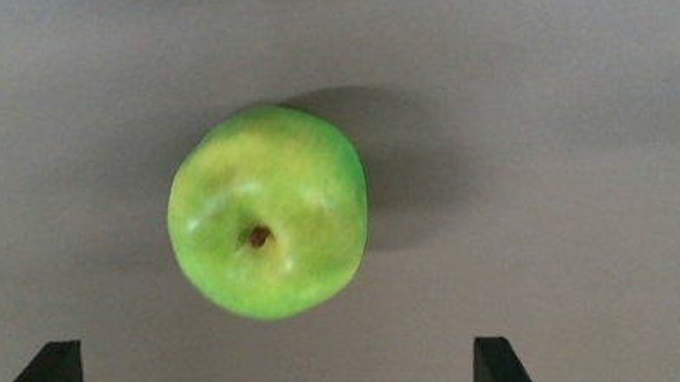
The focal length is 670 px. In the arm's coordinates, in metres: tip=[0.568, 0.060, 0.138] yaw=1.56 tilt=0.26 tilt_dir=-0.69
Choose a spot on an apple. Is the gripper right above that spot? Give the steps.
Apple: pixel (268, 211)
Going straight down, the gripper lands at: (326, 208)
Gap right in the image: about -0.021 m
Gap up in the image: about -0.001 m
Image right, in the arm's axes = (cos(yaw), sin(yaw)) = (cos(1.56), sin(1.56)) = (0.011, 1.000)
Image up, in the arm's axes = (-sin(yaw), cos(yaw)) = (-1.000, 0.011)
Move = gap right * image right + gap up * image up = -0.021 * (0.011, 1.000) + (-0.001) * (-1.000, 0.011) = (0.001, -0.021) m
Target = tip + move = (0.568, 0.060) + (0.001, -0.021) = (0.569, 0.039) m
Length of the move = sqrt(0.001^2 + (-0.021)^2) = 0.021 m
Lined up (within 0.02 m)? 0.021 >= 0.02, so no
